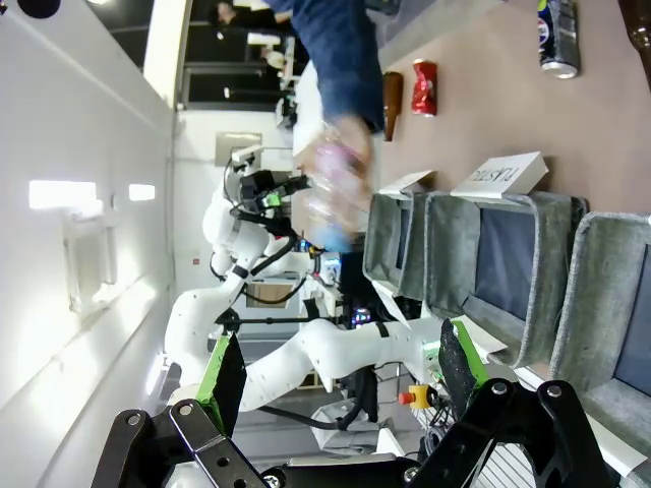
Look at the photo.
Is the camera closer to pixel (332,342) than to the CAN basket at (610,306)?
no
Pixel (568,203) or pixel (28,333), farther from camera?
pixel (28,333)
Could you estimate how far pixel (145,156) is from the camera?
around 389.4 centimeters
